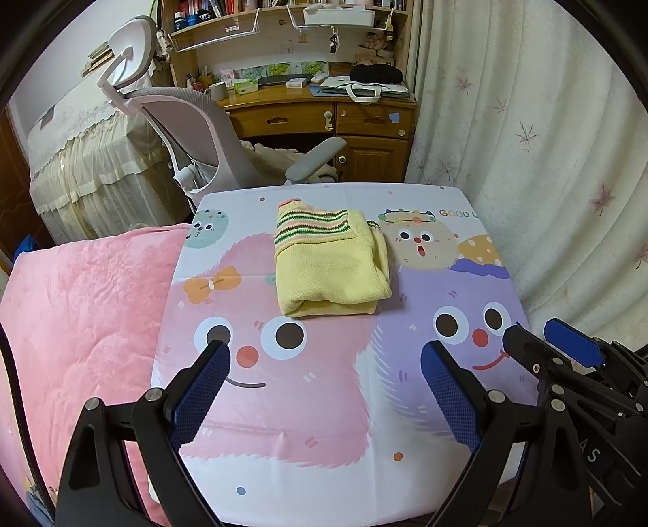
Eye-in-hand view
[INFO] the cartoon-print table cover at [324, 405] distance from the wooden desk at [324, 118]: 1.043 meters.
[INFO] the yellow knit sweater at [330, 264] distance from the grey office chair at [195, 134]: 0.481 meters.
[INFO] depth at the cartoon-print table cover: 0.301 meters.
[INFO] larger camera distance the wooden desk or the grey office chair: The wooden desk.
